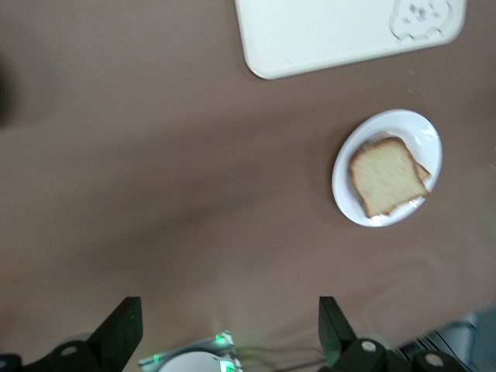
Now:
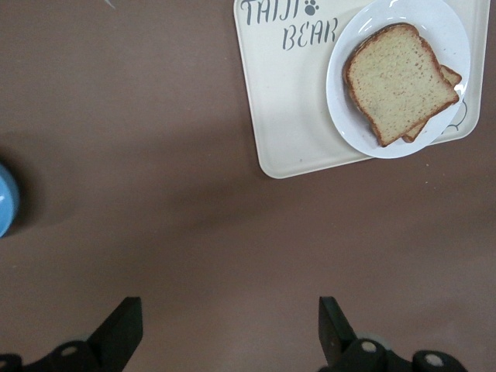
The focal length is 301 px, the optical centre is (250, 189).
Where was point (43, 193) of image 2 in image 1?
[19, 88]
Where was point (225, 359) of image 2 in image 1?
[216, 274]
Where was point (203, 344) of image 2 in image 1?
[194, 257]
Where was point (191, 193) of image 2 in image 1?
[177, 93]
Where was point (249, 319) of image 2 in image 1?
[240, 231]
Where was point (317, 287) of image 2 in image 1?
[305, 198]
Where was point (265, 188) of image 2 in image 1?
[252, 90]
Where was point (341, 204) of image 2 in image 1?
[327, 111]
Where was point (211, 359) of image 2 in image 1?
[203, 274]
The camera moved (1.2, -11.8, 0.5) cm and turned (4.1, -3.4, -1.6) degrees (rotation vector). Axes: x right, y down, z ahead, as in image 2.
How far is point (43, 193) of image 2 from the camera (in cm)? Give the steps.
Same point in image 1: (19, 88)
Lens distortion: small
With the camera's turn undone = (19, 88) rotated by (-4.1, 3.4, 1.6) degrees = (53, 109)
Shift in y = 109 − 193 = -84 px
Pixels from centre = 109 − 189 = -80 px
Depth = (focal length × move down − pixels from centre × move ahead) ÷ shift = (301 × (-11.8) − (-80) × 0.5) ÷ (-84) = (-3551.8 − (-40)) ÷ (-84) = -3511.8 ÷ (-84) = 41.8 cm
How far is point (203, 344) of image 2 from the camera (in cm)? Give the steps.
Same point in image 1: (194, 257)
Lens distortion: small
With the camera's turn undone = (194, 257) rotated by (-4.1, 3.4, 1.6) degrees = (209, 278)
Shift in y = 278 − 344 = -66 px
Pixels from centre = 278 − 189 = 89 px
Depth = (focal length × move down − pixels from centre × move ahead) ÷ shift = (301 × (-11.8) − 89 × 0.5) ÷ (-66) = (-3551.8 − 44.5) ÷ (-66) = -3596.3 ÷ (-66) = 54.5 cm
